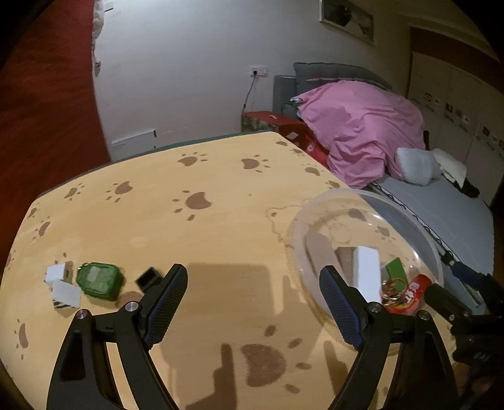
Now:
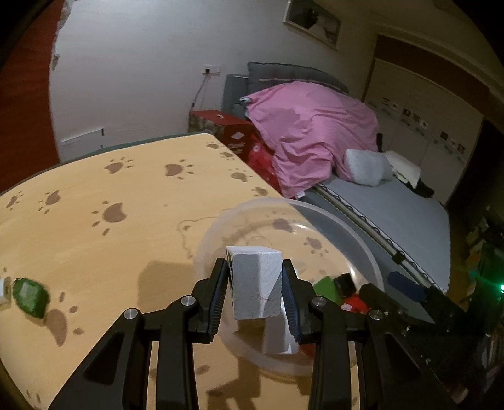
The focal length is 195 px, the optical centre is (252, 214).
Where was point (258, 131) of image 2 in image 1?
[311, 131]
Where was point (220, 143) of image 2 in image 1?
[287, 141]
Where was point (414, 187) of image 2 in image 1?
[461, 186]
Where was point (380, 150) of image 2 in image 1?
[427, 148]
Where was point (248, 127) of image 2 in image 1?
[301, 127]
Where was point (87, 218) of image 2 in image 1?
[167, 205]
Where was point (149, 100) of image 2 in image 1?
[200, 102]
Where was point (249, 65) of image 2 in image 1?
[295, 65]
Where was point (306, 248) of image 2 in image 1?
[377, 235]
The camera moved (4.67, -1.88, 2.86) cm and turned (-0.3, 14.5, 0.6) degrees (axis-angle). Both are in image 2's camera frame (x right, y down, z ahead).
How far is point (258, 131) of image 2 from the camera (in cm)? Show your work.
In image 1: (311, 131)
Lens distortion: too large to triangulate
Depth by eye ≈ 136.4 cm
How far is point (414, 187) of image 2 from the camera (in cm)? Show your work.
In image 1: (461, 186)
Lens distortion: too large to triangulate
Depth by eye ≈ 143.7 cm
